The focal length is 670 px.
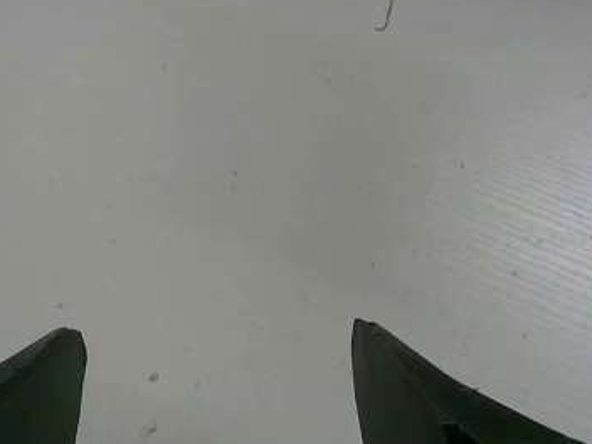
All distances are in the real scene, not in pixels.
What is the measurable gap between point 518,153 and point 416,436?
0.820ft

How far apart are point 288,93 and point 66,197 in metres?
0.140

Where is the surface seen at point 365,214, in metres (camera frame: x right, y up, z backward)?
(0.034, 0.003, -0.332)

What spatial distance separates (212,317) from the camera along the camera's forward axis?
0.339 meters

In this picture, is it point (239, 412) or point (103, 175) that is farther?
point (103, 175)

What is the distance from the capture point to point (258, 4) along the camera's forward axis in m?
0.372

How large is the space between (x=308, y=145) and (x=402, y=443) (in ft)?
0.835

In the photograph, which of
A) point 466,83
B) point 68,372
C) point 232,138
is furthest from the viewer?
point 232,138

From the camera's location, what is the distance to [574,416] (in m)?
0.292

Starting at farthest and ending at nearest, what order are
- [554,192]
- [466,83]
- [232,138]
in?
1. [232,138]
2. [466,83]
3. [554,192]

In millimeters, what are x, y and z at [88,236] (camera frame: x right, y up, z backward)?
(-117, -8, -365)

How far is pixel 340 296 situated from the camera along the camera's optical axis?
0.326 metres

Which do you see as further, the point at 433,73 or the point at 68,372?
the point at 433,73

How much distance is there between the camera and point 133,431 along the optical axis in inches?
13.15

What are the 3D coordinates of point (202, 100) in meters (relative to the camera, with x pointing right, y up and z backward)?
(-0.052, 0.067, -0.367)

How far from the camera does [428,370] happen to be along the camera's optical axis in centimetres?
11.1

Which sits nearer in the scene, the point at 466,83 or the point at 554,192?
the point at 554,192

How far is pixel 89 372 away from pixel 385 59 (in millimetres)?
226

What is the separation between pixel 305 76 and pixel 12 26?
7.76 inches

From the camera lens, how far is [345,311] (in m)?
0.324

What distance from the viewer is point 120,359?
0.345 m

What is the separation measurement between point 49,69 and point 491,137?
0.257 meters

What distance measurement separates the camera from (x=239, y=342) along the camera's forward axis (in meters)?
0.332
